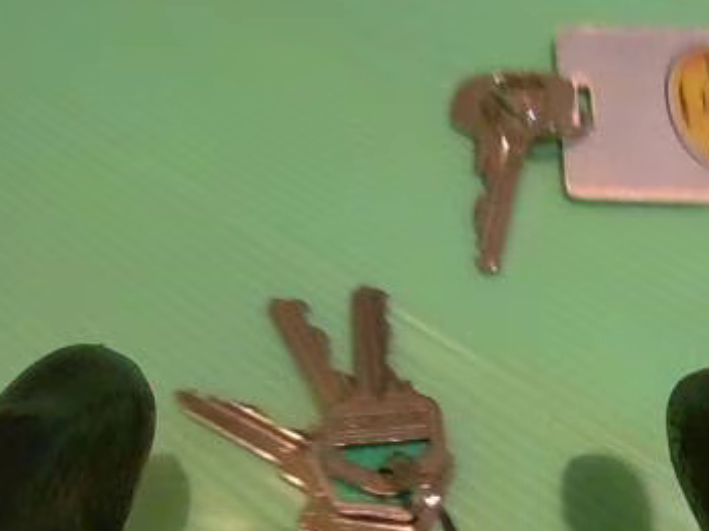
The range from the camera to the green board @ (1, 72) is 23 cm.
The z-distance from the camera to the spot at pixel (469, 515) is 15 cm.
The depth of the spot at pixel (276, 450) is 16 cm.
